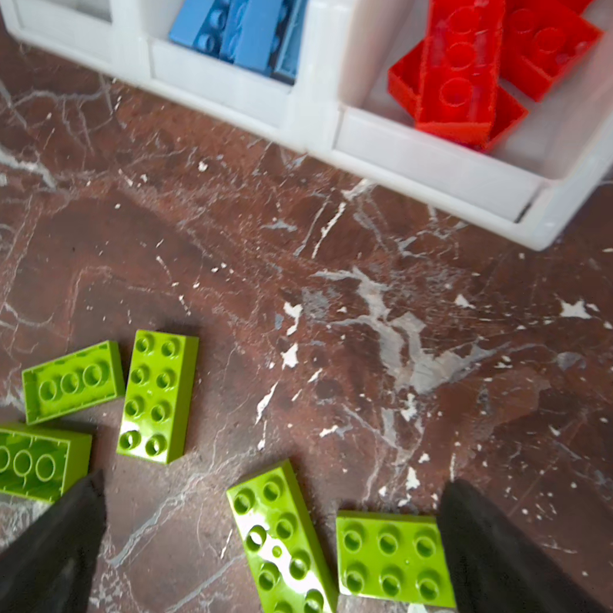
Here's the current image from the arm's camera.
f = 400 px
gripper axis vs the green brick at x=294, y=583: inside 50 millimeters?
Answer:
No.
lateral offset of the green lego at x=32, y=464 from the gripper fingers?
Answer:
133 millimeters to the left.
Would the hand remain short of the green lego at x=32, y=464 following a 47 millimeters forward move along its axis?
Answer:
Yes.
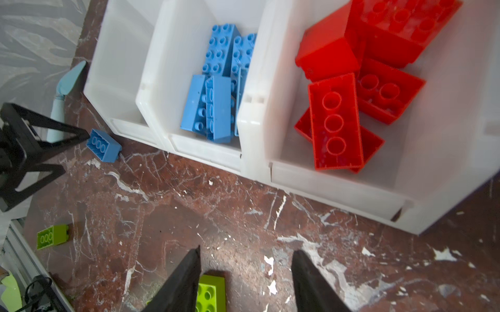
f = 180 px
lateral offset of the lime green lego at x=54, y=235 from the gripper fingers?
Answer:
347 millimeters to the left.
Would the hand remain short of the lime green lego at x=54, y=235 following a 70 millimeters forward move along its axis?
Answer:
Yes.
